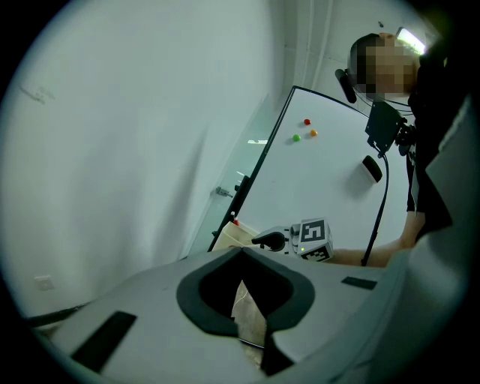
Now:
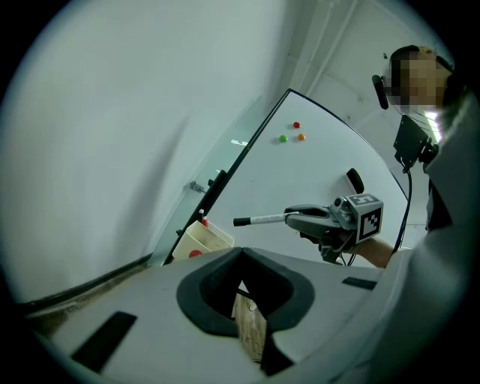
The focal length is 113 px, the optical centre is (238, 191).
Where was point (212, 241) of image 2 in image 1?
[244, 238]
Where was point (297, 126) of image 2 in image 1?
[308, 123]
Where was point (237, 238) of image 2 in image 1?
hidden
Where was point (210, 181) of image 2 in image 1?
[236, 186]
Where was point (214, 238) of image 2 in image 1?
[246, 234]
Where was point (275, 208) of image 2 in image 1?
[298, 204]
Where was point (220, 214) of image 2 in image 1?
[248, 214]
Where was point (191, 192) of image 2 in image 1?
[217, 197]
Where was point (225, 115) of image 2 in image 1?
[238, 121]
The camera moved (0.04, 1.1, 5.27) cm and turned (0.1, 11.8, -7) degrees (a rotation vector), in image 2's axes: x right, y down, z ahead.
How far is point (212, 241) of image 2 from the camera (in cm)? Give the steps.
In image 1: (244, 238)
Lens distortion: small
With the camera's turn undone = (244, 238) rotated by (-0.1, -11.8, 7) degrees = (215, 238)
Disparity in x = 215 - 212 = 3 px, too small to triangulate
Depth by eye ~ 28.5 cm
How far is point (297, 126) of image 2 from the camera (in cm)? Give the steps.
In image 1: (308, 123)
Lens distortion: too large to triangulate
Depth by eye ~ 38.9 cm
